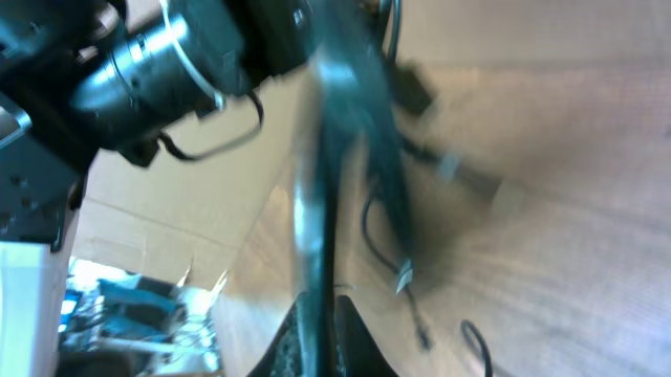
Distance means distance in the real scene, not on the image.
1. The spot at pixel [48, 168] from the spot at pixel [446, 222], distance? Round it.
44 cm.
2. Measure the spot at pixel [90, 120] to the spot at pixel [340, 331], straight line. Round it.
20 cm.
3. Depth estimate for the spot at pixel [340, 331], please. Round it.
7 cm.
